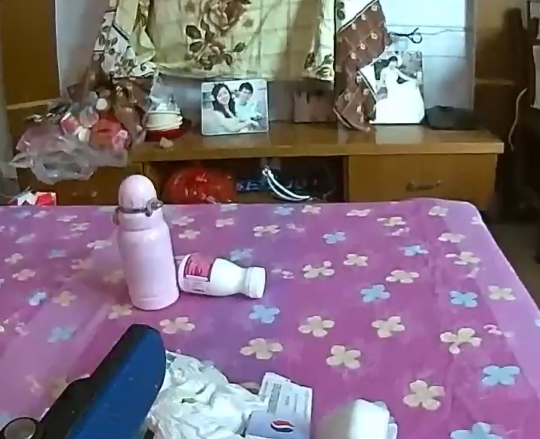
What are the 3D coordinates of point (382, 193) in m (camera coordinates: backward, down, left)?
(-1.560, -0.090, -0.383)

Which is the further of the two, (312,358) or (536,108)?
(536,108)

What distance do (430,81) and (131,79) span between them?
116.1 centimetres

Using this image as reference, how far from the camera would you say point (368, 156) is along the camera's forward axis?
1519 millimetres

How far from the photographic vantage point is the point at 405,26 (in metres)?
1.639

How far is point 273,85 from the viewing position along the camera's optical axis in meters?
1.749

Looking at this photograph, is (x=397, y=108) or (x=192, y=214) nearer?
(x=192, y=214)

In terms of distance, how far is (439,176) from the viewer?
1.509m

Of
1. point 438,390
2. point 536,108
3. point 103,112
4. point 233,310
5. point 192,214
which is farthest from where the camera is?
point 103,112

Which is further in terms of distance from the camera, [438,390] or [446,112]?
[446,112]

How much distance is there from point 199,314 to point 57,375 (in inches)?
7.77

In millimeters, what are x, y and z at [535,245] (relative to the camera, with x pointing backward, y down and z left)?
(-1547, 106, -990)

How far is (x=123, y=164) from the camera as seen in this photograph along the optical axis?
62.20 inches

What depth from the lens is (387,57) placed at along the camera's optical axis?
1680 mm

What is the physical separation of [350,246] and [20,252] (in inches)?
23.39

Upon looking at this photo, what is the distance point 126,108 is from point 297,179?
68.5 centimetres

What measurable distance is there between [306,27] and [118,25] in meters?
0.693

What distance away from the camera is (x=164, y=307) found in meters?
0.594

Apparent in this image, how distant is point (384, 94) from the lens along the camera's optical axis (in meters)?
1.703

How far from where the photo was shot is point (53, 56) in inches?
70.90

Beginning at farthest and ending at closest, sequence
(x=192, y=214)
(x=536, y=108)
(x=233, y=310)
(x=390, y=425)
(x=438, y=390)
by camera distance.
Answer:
1. (x=536, y=108)
2. (x=192, y=214)
3. (x=233, y=310)
4. (x=438, y=390)
5. (x=390, y=425)

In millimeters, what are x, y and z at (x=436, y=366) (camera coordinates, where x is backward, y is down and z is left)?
(-441, 153, -167)

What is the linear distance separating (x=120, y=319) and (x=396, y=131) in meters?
1.331
